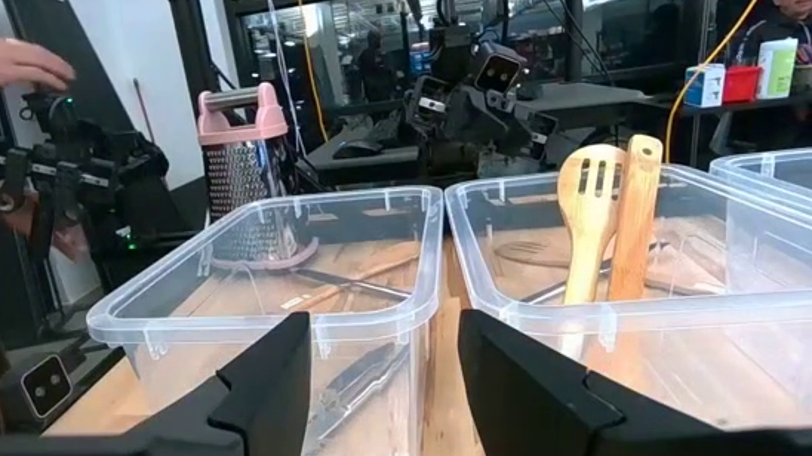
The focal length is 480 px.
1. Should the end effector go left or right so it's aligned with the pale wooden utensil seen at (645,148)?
Looks like right.
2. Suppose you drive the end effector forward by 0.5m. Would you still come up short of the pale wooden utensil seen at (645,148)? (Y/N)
N
